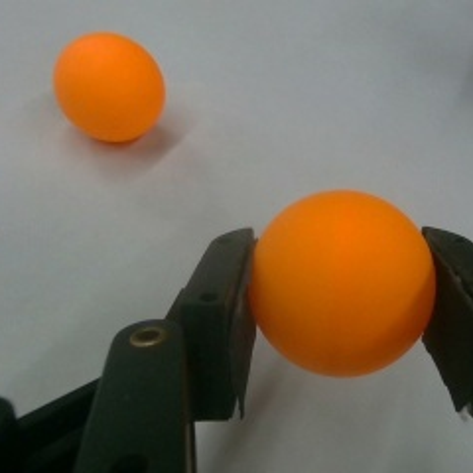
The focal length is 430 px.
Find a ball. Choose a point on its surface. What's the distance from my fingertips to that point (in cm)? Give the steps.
Where the fingertips would meet: at (332, 264), depth ~ 11.4 cm
Ball: at (109, 87), depth ~ 15.1 cm
Forward = object depth - fingertip depth = 15.1 - 11.4 = 3.7 cm
Right of the fingertips ~ -7.6 cm
Down from the fingertips ~ -6.0 cm
Distance = sqrt(forward**2 + right**2 + down**2) = sqrt(3.7**2 + (-7.6)**2 + (-6.0)**2) = 10.4 cm
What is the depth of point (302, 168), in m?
0.194
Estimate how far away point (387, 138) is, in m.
0.221
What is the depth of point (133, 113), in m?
0.158
